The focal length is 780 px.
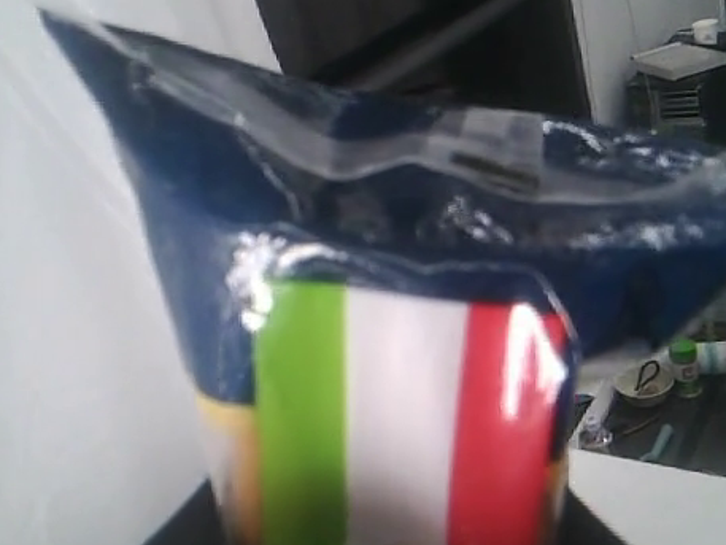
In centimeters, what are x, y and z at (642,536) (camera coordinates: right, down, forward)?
(21.3, 20.1, 59.7)

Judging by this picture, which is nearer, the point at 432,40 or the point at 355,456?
the point at 355,456

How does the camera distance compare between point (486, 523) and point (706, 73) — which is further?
point (706, 73)

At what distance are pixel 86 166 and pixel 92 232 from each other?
51 millimetres

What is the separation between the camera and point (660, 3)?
217.4 cm

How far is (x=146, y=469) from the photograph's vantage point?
662 millimetres

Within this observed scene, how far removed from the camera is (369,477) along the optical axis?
0.243 ft

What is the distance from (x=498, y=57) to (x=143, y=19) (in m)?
1.575

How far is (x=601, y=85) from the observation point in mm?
2006

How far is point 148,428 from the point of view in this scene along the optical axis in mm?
660

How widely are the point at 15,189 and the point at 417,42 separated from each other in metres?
1.426

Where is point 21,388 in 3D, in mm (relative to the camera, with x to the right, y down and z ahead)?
(-249, 85, 576)

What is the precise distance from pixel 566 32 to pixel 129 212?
5.037 feet

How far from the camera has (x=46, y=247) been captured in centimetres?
58.0

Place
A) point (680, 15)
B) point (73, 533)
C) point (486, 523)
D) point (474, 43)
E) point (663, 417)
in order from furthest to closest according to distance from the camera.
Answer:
point (680, 15), point (474, 43), point (663, 417), point (73, 533), point (486, 523)

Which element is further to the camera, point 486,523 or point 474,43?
point 474,43

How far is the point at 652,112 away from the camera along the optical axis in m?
2.129

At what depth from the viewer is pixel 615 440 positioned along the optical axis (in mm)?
1706

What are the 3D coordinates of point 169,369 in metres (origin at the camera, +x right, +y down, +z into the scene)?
(-0.165, 0.083, 0.670)

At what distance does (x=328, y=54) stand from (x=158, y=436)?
4.132 feet

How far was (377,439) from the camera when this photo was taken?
7.5cm

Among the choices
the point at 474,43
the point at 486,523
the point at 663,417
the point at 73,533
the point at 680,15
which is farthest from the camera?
the point at 680,15

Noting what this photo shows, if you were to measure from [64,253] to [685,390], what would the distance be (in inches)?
60.18
